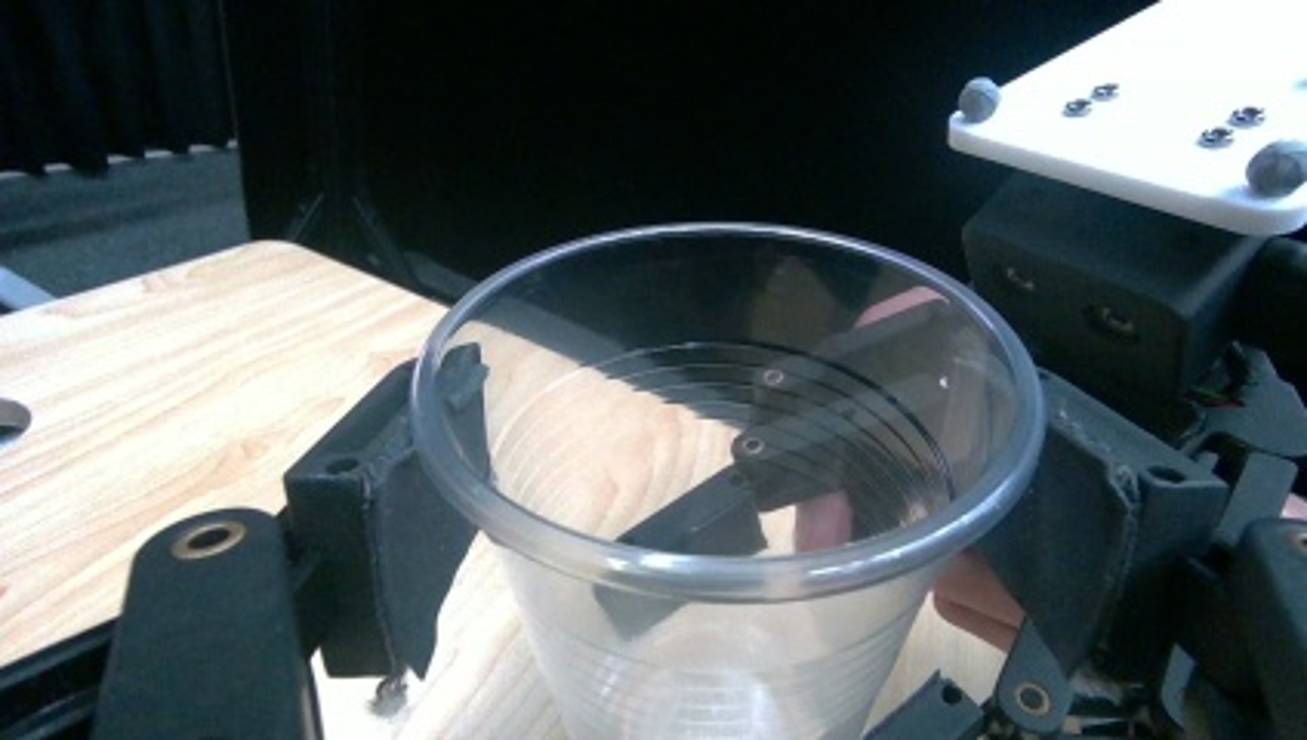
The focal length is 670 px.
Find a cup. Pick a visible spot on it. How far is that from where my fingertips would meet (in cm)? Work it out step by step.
Where the fingertips would meet: pixel (710, 415), depth ≈ 11.4 cm
Cup: pixel (729, 402), depth ≈ 14.1 cm
Ahead = object depth − fingertip depth = 14.1 − 11.4 = 2.7 cm
Right of the fingertips ≈ 0.6 cm
Down from the fingertips ≈ -0.1 cm
Straight-line distance = √(ahead² + right² + down²) = √(2.7² + 0.6² + (-0.1)²) = 2.8 cm
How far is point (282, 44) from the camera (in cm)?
123.5
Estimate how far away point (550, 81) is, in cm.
111.1
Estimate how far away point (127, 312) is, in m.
0.410
